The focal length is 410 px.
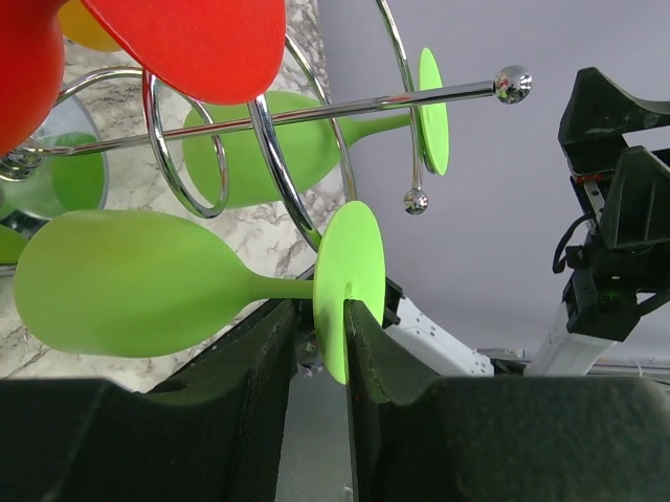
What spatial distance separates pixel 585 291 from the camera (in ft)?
1.446

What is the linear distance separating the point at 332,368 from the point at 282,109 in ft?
0.584

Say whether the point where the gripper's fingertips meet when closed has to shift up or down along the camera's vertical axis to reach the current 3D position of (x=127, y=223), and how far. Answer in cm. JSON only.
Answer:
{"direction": "up", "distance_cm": 3.5}

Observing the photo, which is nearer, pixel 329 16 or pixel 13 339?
pixel 13 339

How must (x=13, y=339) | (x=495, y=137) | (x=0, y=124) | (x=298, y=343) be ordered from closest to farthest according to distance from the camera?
(x=0, y=124) → (x=13, y=339) → (x=298, y=343) → (x=495, y=137)

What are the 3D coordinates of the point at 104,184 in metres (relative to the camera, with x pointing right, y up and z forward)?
(-0.178, 0.055, 0.309)

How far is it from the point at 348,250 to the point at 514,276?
0.725 m

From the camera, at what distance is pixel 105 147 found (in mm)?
235

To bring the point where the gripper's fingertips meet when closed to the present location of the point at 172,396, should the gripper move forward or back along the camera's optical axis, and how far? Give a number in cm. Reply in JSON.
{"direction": "back", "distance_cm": 8.3}

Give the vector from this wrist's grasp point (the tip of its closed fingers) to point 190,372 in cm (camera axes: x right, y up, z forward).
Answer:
(-2.3, -0.5, -6.7)

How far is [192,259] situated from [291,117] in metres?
0.079

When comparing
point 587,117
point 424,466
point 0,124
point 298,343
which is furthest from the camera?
point 298,343

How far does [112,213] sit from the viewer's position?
21.0 centimetres

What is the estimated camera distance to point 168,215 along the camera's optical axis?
0.683 feet

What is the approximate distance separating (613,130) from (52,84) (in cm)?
40.8

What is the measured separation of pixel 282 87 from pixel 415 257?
1.429 ft

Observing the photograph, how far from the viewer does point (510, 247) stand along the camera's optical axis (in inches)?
30.94

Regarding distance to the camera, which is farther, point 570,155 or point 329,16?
point 329,16

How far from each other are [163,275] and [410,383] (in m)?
0.143

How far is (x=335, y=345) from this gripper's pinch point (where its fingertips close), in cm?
1.6

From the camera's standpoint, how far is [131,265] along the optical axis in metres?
0.184

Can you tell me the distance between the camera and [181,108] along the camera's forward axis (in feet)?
1.350

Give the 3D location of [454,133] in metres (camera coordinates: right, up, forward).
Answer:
(0.215, 0.228, 0.756)

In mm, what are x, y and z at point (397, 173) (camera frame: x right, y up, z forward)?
(116, 166, 818)

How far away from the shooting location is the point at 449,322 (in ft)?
2.893

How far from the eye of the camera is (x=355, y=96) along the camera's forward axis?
2.609 feet

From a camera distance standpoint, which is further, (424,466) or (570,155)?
(570,155)
